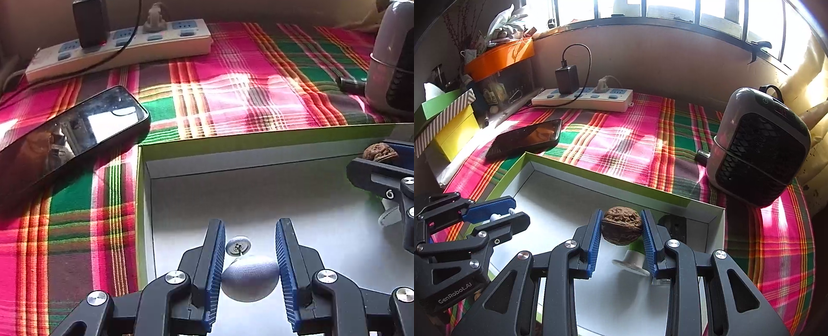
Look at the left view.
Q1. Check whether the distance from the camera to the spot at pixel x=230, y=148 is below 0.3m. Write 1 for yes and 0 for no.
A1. 1

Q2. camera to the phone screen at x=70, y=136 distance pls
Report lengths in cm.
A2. 20.7cm.

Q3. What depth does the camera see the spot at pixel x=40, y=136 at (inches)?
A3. 8.2in.

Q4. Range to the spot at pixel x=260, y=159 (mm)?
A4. 185mm.

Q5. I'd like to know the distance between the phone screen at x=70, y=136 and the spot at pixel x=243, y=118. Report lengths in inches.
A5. 6.1in.

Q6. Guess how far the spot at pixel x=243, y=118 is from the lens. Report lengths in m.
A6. 0.227m.

